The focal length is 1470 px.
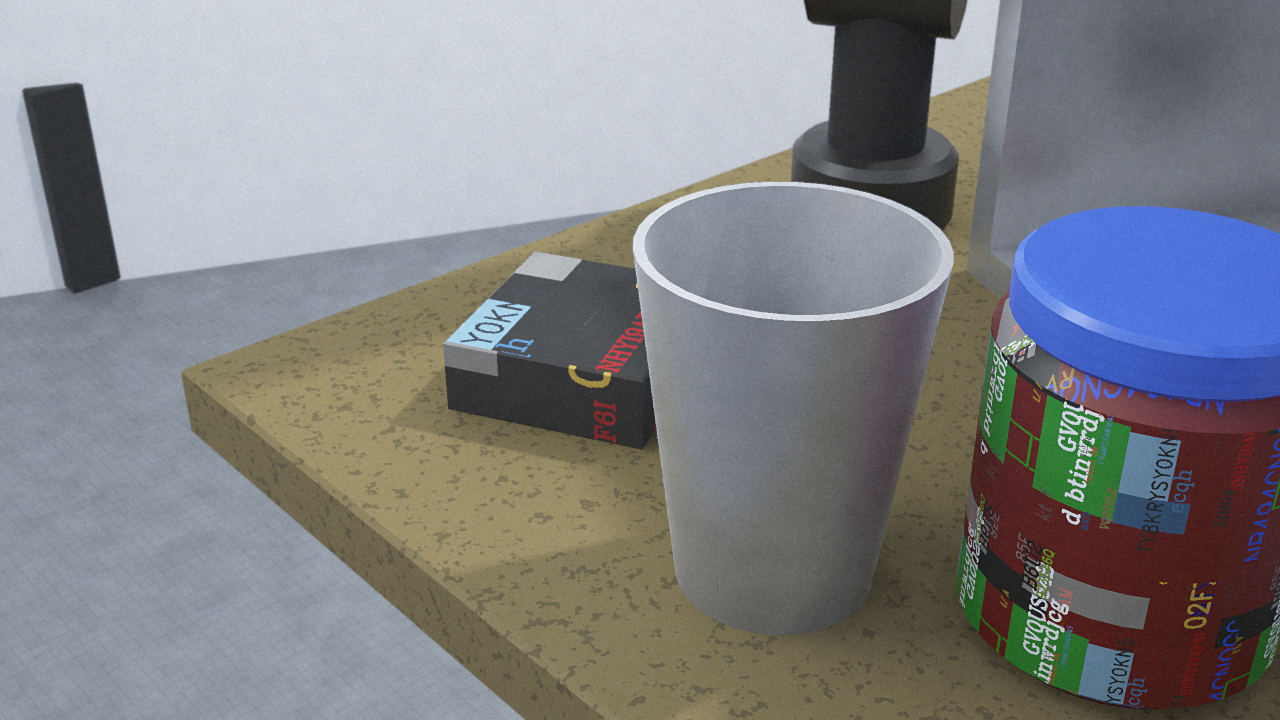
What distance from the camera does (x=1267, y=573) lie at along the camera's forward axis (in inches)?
14.43

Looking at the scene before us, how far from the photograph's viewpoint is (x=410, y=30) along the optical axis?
8.627ft

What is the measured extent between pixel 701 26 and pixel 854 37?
226.4 cm

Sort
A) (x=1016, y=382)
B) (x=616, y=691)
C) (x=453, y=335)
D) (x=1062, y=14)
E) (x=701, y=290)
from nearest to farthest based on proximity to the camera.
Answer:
(x=1016, y=382)
(x=616, y=691)
(x=701, y=290)
(x=453, y=335)
(x=1062, y=14)

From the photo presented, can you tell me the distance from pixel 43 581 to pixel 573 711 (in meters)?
1.713

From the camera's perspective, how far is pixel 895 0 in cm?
58.5

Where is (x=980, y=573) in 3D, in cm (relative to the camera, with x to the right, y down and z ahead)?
(9.3, 5.8, 40.1)

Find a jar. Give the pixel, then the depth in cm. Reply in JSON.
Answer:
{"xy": [1131, 459], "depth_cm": 34.8}

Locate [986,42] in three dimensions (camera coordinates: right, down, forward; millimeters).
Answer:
(716, -656, 3041)

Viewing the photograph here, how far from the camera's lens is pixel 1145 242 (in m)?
0.381

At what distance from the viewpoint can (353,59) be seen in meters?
2.620

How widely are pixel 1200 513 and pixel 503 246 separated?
2.489m

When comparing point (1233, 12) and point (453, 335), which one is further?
point (1233, 12)

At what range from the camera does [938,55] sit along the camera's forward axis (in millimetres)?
3018

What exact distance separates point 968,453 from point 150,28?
2272 millimetres

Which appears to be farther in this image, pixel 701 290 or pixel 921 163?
pixel 921 163

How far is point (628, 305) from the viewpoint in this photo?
0.528 metres

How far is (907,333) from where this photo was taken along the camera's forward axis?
0.365 m
